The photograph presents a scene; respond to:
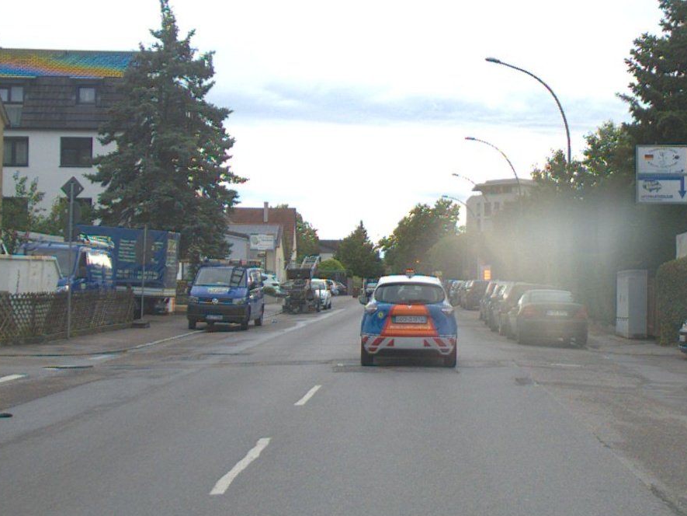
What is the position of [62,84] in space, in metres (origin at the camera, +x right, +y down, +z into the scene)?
(-13.71, -8.11, 63.09)

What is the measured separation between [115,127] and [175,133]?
2482mm

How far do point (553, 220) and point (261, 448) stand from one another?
40030 millimetres

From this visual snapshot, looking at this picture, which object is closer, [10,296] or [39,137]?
[10,296]

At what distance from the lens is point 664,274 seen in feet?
96.7

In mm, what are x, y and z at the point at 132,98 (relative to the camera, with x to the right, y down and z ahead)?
(-8719, -6323, 53328)

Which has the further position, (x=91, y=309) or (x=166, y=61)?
(x=166, y=61)

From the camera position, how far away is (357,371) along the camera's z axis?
21029 millimetres

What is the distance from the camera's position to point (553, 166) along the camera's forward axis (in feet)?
165

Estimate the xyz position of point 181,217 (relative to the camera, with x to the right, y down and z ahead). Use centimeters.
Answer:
(-641, -151, 5067)

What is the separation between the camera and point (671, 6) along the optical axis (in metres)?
38.1

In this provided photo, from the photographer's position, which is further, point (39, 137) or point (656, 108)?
point (39, 137)

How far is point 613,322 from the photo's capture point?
127ft

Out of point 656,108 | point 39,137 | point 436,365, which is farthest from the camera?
point 39,137

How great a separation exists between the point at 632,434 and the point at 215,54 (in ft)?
137

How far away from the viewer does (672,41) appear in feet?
125

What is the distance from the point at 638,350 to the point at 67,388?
1449cm

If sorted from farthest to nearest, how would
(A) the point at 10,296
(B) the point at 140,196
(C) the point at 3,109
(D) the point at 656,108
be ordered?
(C) the point at 3,109 → (B) the point at 140,196 → (D) the point at 656,108 → (A) the point at 10,296

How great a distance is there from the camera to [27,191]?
6207cm

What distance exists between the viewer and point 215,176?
5211cm

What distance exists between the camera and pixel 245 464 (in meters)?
10.5

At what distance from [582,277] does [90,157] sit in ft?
91.5

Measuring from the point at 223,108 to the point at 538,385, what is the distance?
116ft
